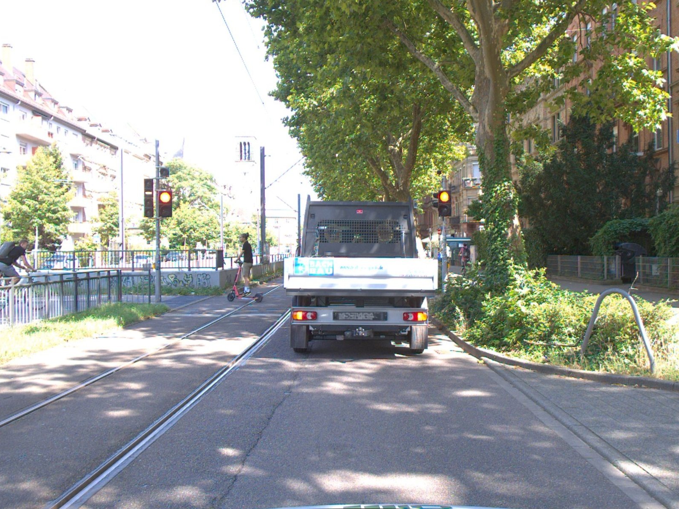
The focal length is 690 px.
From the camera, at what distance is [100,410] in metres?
6.68

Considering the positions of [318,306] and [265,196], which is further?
[265,196]

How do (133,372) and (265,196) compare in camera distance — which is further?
(265,196)

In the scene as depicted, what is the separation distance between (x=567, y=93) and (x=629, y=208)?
1529 centimetres

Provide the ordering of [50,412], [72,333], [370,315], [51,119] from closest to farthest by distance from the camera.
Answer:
[50,412]
[370,315]
[72,333]
[51,119]

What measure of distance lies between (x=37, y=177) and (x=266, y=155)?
64.5 ft

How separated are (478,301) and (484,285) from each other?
35cm

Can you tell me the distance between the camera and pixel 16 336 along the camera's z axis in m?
11.3

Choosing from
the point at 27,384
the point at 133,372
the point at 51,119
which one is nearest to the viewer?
the point at 27,384

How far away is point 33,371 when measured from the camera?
881 cm

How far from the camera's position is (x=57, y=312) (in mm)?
13808

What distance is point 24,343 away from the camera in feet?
34.7

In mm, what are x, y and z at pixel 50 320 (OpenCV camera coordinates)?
(-5424, 1182, 13074)

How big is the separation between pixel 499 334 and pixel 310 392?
13.1 ft

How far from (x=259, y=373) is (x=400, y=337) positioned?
267 centimetres

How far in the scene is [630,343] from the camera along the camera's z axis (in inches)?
328

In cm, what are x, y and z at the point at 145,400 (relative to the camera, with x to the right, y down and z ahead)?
(-197, 142, 706)

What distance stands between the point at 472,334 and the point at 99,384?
5.75 meters

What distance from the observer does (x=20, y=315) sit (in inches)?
482

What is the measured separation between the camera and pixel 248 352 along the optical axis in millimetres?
10585

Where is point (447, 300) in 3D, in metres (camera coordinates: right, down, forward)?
(2.41, 0.97, 15.19)

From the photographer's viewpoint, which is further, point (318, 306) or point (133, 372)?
point (318, 306)

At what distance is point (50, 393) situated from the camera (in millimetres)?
7470
